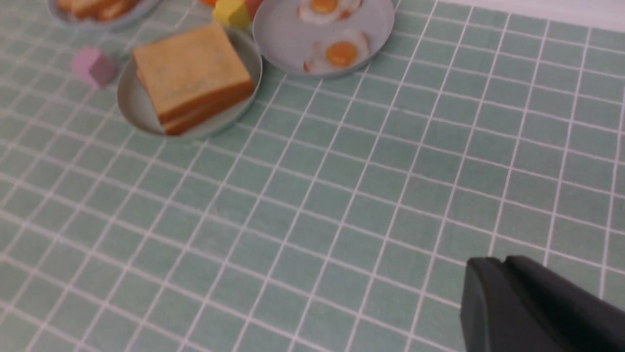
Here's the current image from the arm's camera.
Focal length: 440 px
wondering how long the fried egg located at <342, 50> is
In centimetres, please.
~9.3 cm
Any idea how wide the top slice located at <192, 69> is? In centimetres, please.
~11.7 cm
